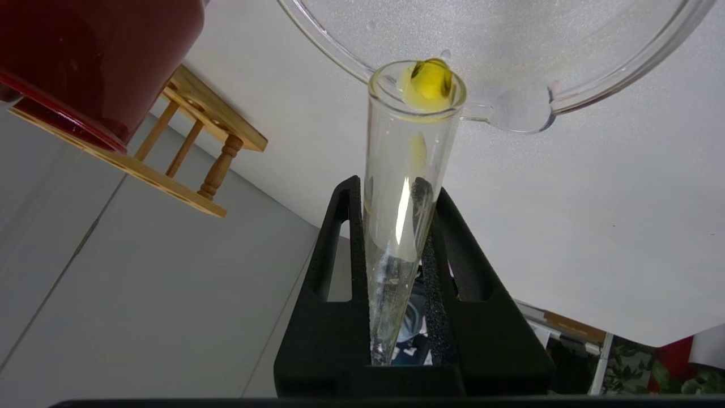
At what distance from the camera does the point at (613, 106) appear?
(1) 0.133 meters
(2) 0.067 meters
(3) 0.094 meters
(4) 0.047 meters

(1) 0.133 meters

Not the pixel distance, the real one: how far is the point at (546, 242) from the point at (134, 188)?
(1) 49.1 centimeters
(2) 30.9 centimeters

(1) 49.1 centimeters

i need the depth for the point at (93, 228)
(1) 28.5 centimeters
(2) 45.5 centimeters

(2) 45.5 centimeters

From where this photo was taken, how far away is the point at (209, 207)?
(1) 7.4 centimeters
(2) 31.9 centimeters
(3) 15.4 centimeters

(2) 31.9 centimeters

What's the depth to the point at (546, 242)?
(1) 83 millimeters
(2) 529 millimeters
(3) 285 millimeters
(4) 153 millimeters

(3) 285 millimeters

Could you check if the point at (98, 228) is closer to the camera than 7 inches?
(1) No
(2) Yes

(1) No

